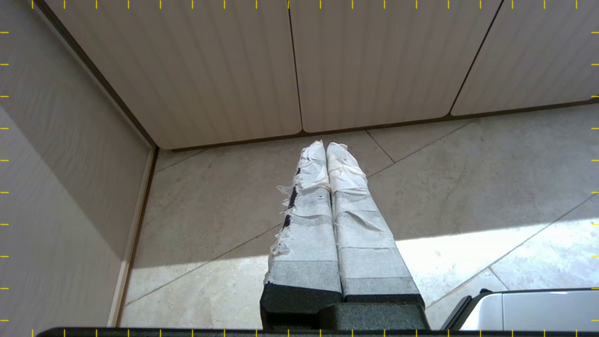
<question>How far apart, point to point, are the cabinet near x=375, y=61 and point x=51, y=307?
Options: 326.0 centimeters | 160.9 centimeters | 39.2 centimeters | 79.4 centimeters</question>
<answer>79.4 centimeters</answer>
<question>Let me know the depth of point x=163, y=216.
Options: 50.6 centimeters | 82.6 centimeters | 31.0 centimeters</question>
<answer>82.6 centimeters</answer>
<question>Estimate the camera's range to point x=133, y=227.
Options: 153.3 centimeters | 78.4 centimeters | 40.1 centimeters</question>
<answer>78.4 centimeters</answer>
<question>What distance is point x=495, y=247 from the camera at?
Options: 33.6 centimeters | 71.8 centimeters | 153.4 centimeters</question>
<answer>71.8 centimeters</answer>
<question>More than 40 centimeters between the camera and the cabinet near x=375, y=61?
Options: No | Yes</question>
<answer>Yes</answer>
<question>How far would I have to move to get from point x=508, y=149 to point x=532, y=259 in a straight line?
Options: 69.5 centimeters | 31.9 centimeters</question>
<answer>31.9 centimeters</answer>
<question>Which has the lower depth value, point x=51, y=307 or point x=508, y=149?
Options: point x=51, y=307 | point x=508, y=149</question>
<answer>point x=51, y=307</answer>
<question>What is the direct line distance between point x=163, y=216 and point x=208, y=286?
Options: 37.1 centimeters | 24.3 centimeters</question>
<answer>24.3 centimeters</answer>
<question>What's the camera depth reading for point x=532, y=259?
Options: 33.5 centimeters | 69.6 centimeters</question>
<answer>69.6 centimeters</answer>
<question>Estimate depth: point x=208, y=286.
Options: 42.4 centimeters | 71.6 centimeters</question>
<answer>71.6 centimeters</answer>
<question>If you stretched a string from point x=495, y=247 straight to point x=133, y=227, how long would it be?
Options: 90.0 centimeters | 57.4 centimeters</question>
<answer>90.0 centimeters</answer>
